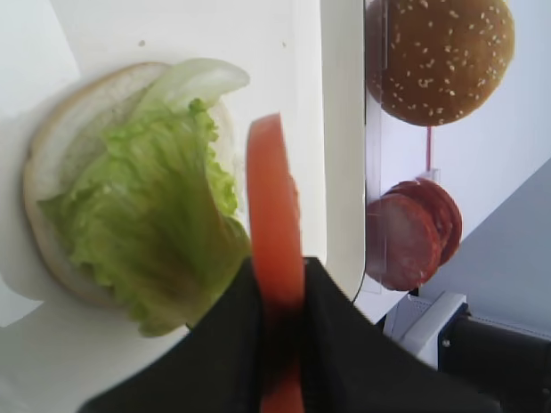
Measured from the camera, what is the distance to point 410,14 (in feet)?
0.802

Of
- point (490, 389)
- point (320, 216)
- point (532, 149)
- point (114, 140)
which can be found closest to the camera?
point (114, 140)

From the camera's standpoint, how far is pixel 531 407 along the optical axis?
38.6 centimetres

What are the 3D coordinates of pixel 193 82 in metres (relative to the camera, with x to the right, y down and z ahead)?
(-0.029, -0.044, 0.153)

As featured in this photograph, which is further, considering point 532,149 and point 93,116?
point 532,149

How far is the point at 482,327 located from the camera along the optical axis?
44.0 centimetres

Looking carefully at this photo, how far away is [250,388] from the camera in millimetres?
71

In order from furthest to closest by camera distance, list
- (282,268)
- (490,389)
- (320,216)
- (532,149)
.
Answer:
(532,149) > (490,389) > (320,216) > (282,268)

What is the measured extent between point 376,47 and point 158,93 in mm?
159

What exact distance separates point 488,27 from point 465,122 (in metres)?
0.282

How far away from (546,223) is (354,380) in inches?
77.22

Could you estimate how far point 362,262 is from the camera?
0.931 feet

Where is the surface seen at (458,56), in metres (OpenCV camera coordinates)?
(0.102, -0.083, 0.239)

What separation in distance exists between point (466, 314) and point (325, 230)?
10.73 inches

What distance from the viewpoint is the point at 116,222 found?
130mm

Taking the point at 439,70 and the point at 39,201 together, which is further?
the point at 439,70

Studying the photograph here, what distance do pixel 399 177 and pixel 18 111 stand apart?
30.0 centimetres

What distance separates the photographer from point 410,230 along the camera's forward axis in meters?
0.276

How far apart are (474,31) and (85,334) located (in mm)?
237

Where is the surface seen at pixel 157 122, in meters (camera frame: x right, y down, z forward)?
(-0.035, -0.025, 0.130)

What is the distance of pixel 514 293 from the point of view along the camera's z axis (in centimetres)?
194.9

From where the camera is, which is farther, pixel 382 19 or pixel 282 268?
pixel 382 19

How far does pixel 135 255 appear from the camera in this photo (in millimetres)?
137
